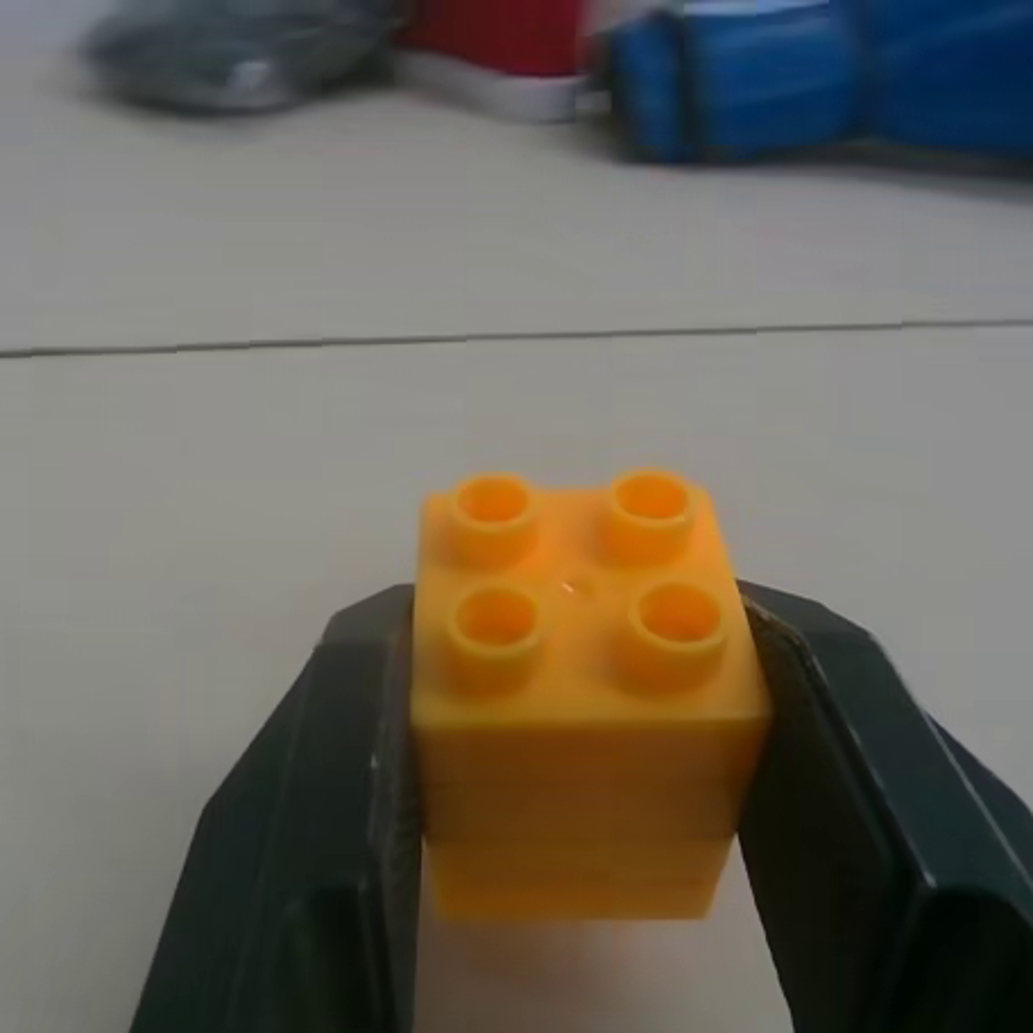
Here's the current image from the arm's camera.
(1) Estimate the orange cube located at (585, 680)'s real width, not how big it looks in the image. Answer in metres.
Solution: 0.030 m
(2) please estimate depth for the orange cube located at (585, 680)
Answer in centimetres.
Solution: 7.7 cm
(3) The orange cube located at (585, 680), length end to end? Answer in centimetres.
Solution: 4.4 cm
